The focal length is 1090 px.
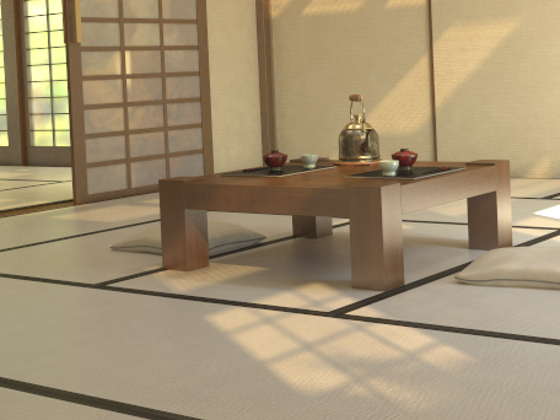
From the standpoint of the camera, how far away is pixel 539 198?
19.6 feet

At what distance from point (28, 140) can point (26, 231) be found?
466 cm

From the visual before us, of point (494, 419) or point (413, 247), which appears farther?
point (413, 247)

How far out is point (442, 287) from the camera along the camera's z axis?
12.1 feet

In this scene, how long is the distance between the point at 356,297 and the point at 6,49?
23.5ft

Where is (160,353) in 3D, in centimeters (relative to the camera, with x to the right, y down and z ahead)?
(-32, 38, 298)

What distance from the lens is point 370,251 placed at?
145 inches

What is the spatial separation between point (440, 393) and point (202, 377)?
1.93ft

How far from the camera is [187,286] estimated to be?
3.89 m

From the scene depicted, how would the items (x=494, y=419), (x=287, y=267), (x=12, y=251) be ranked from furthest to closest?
(x=12, y=251) → (x=287, y=267) → (x=494, y=419)

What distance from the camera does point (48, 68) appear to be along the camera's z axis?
9749mm

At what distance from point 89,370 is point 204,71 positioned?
16.1 feet

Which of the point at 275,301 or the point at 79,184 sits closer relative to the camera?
the point at 275,301

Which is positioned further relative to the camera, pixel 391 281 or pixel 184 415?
pixel 391 281

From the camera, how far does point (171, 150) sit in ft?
24.0

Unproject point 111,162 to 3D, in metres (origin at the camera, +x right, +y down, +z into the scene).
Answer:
(-1.07, -0.30, 6.87)

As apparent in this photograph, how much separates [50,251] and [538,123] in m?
3.56

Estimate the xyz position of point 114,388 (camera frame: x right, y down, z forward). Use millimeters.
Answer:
(-398, 427, 2656)

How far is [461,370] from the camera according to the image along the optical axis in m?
2.70

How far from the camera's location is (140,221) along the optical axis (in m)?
5.70

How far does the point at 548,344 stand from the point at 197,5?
504cm

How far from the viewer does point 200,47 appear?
7508mm

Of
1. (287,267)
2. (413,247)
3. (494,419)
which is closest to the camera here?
(494,419)
